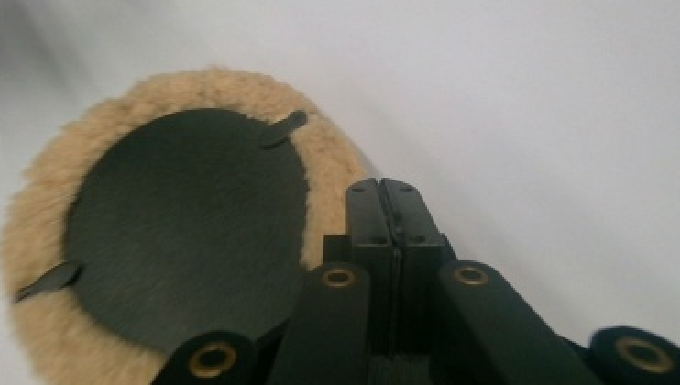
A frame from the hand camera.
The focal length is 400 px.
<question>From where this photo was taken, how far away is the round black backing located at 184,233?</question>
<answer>140 millimetres</answer>
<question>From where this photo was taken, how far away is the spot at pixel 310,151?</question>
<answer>149 millimetres</answer>
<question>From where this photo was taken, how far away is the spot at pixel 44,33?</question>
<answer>213 millimetres</answer>
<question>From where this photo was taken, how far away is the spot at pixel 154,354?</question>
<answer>122 millimetres</answer>
